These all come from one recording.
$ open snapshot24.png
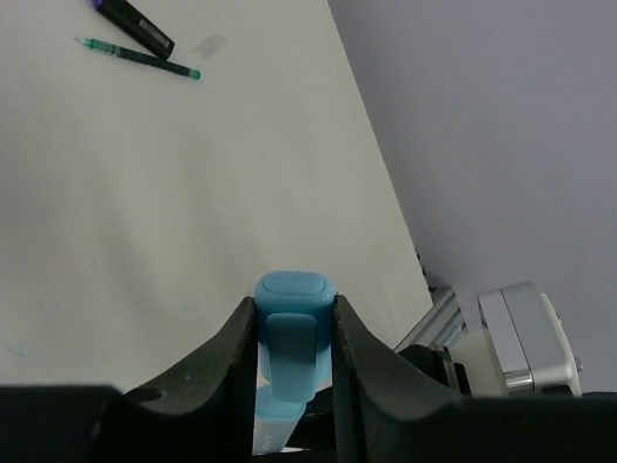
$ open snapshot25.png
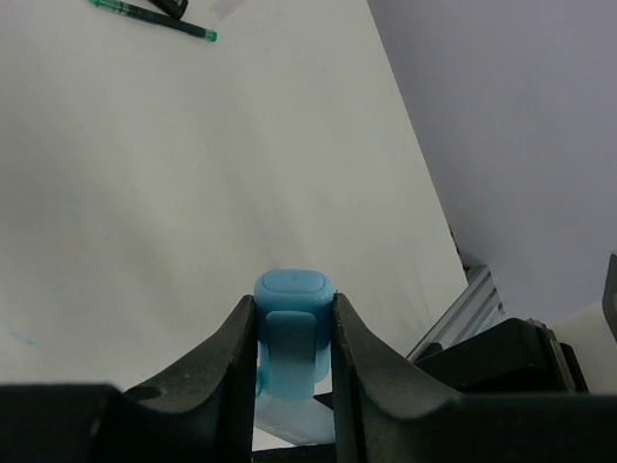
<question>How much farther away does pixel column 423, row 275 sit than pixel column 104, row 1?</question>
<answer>The depth of pixel column 423, row 275 minus the depth of pixel column 104, row 1 comes out to 263 mm.</answer>
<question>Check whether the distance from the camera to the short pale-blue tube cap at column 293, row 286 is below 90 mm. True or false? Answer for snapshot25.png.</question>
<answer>false</answer>
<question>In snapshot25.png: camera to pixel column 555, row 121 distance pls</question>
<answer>The depth of pixel column 555, row 121 is 614 mm.</answer>
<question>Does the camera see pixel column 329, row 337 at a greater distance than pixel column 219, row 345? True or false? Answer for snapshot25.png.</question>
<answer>true</answer>
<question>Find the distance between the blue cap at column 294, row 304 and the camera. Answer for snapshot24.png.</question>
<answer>The blue cap at column 294, row 304 appears at a camera distance of 132 mm.</answer>
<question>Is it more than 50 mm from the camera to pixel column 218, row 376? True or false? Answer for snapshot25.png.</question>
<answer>true</answer>
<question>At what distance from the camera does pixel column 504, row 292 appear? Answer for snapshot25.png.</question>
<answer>As far as I can tell, pixel column 504, row 292 is 754 mm from the camera.</answer>
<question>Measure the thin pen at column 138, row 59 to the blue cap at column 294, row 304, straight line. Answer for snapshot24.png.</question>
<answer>The direct distance between the thin pen at column 138, row 59 and the blue cap at column 294, row 304 works out to 380 mm.</answer>
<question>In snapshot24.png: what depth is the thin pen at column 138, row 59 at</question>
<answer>The thin pen at column 138, row 59 has a depth from the camera of 429 mm.</answer>
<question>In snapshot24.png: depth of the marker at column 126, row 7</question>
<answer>The range from the camera to the marker at column 126, row 7 is 419 mm.</answer>
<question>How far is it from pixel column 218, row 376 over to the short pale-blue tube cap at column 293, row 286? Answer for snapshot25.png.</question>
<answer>distance from pixel column 218, row 376 to the short pale-blue tube cap at column 293, row 286 is roughly 51 mm</answer>
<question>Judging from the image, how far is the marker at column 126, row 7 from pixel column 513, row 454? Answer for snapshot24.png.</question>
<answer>The vector from the marker at column 126, row 7 to pixel column 513, row 454 has a length of 480 mm.</answer>
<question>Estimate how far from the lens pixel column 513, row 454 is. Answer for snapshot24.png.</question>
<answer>Seen from the camera, pixel column 513, row 454 lies at a depth of 31 mm.</answer>
